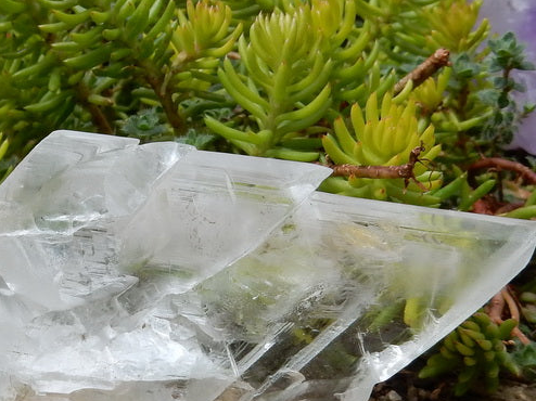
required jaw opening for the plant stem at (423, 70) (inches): 0.1
